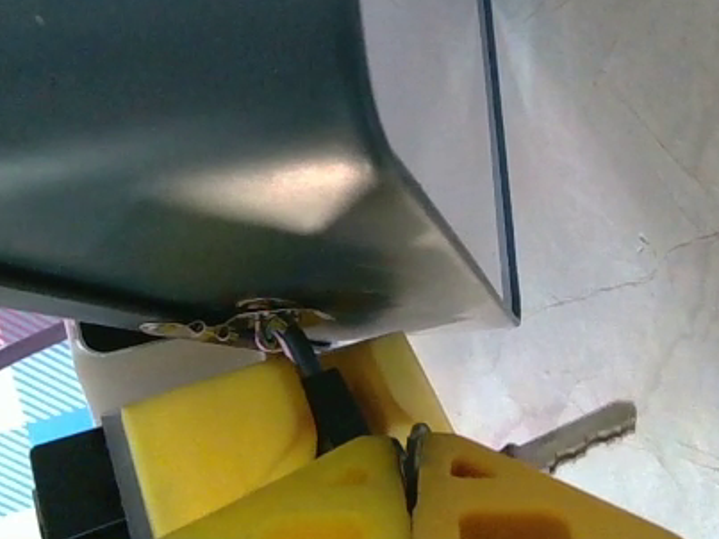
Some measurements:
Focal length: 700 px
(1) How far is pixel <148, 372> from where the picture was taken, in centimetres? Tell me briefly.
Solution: About 14.2 centimetres.
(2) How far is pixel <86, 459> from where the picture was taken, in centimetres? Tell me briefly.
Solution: About 17.4 centimetres.
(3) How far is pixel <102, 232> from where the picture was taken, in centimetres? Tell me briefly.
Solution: About 7.9 centimetres.
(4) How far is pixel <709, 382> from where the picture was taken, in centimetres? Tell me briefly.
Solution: About 18.2 centimetres.
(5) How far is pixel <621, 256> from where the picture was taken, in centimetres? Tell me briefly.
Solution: About 20.4 centimetres.
